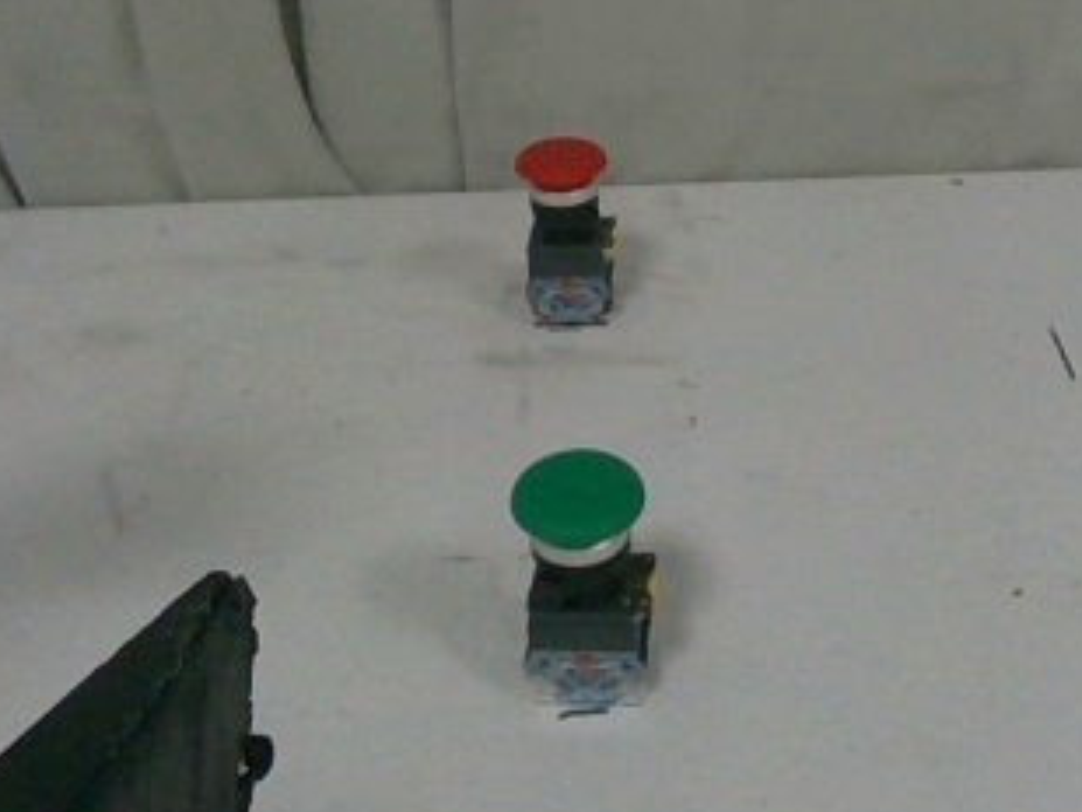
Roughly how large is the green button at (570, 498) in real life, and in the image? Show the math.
True size ≈ 3.7 cm
Opposite edges: (512, 498), (642, 498)
Size in the image = 642 - 512 = 130 px
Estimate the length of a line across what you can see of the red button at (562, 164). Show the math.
True size ≈ 3.6 cm
Opposite edges: (516, 164), (604, 164)
Size in the image = 604 - 516 = 88 px
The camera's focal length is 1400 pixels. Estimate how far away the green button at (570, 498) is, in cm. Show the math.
Distance from the camera = focal length * true size / size in the image = 1400 * 3.7 / 130 = 39.8 cm
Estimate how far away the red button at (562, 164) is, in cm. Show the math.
Distance from the camera = focal length * true size / size in the image = 1400 * 3.6 / 88 = 57.3 cm
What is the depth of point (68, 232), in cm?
69.5
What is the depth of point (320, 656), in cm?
45.0
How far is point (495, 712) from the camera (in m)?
0.428
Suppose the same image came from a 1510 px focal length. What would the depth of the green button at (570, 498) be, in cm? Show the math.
Distance from the camera = focal length * true size / size in the image = 1510 * 3.7 / 130 = 43.0 cm
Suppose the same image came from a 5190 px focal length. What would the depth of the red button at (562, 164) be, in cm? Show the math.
Distance from the camera = focal length * true size / size in the image = 5190 * 3.6 / 88 = 212.3 cm
